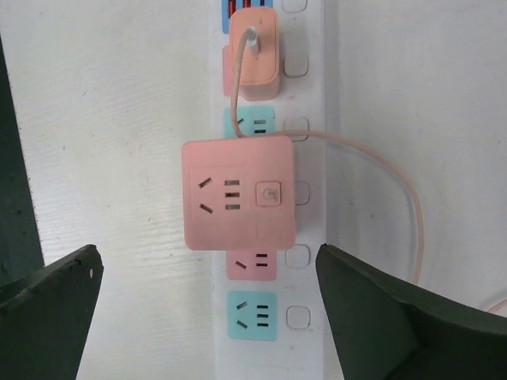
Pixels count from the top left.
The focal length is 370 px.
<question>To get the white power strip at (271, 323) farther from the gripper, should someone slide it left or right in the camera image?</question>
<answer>right</answer>
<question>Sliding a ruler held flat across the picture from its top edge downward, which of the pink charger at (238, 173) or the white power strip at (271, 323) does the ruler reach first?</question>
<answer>the pink charger</answer>
